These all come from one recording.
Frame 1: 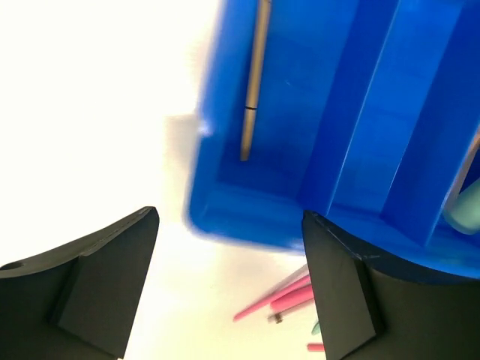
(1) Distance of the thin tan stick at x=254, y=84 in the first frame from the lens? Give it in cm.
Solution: 21.5
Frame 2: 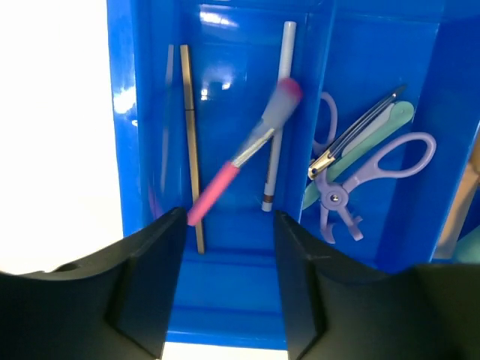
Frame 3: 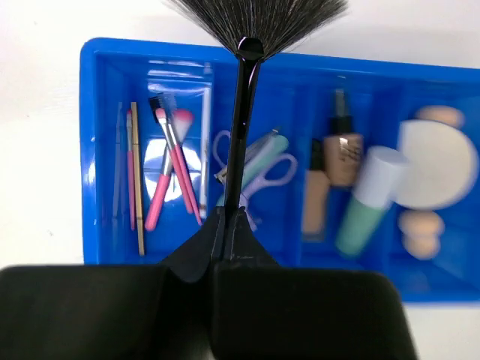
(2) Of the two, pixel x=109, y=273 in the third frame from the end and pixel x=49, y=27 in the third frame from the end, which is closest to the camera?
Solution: pixel x=109, y=273 in the third frame from the end
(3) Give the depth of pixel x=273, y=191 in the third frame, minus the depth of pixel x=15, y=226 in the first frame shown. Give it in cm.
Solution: 7.4
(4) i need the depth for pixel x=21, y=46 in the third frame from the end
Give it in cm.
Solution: 19.9
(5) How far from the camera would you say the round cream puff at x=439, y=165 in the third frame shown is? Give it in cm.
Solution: 27.4
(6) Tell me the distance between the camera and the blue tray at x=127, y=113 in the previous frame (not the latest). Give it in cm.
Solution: 12.7
